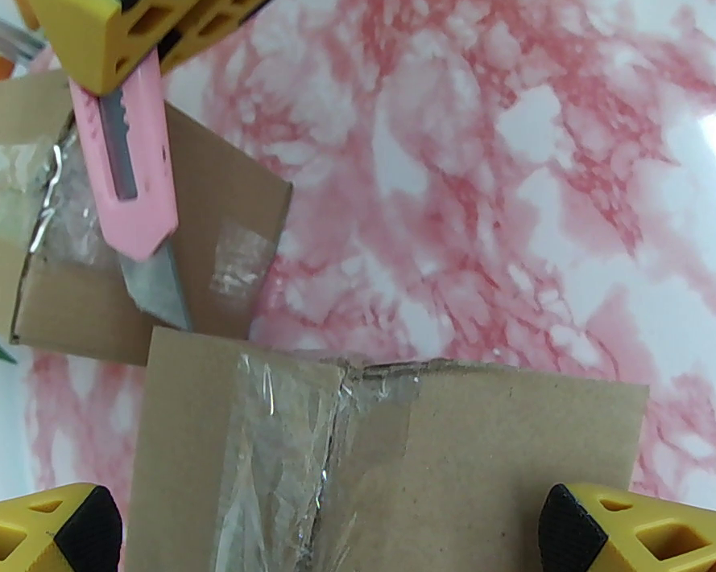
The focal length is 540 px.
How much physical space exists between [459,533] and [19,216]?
210mm

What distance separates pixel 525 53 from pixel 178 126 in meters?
0.20

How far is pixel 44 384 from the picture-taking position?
1.425ft

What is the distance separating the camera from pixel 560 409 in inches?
4.28

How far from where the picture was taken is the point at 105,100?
0.396 feet

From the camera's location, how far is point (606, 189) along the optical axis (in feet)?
0.86

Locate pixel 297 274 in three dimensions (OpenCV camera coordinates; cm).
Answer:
(-3.7, -0.7, 33.5)

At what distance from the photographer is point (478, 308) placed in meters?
0.28

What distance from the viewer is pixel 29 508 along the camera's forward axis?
0.07 metres

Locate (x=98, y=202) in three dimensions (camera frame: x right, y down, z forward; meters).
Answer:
(-0.069, -0.022, 0.132)

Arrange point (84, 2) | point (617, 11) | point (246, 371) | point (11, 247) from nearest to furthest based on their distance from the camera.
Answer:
point (84, 2), point (246, 371), point (11, 247), point (617, 11)

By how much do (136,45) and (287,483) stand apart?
10.6 cm

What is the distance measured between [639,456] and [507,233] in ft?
0.45

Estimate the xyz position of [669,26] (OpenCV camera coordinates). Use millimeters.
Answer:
(191, -152, 255)

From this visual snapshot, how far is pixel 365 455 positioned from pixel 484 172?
21.5 centimetres

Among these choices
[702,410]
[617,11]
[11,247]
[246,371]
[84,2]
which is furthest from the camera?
[617,11]

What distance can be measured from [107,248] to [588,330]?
0.23 meters

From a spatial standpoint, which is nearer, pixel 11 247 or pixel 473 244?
pixel 11 247

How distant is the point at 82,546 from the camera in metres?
0.08

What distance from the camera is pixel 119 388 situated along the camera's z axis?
388 mm

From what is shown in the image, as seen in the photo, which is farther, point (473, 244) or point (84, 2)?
point (473, 244)

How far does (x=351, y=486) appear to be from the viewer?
117 mm

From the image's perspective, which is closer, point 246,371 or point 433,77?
point 246,371
